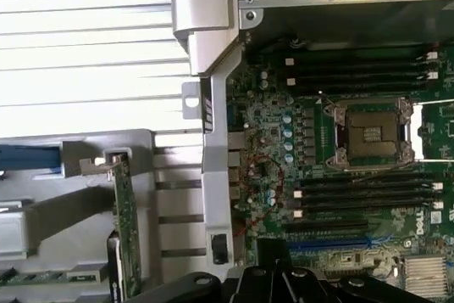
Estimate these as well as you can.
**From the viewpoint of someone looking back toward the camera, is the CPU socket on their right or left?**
left

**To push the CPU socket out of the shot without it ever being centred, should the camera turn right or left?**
left

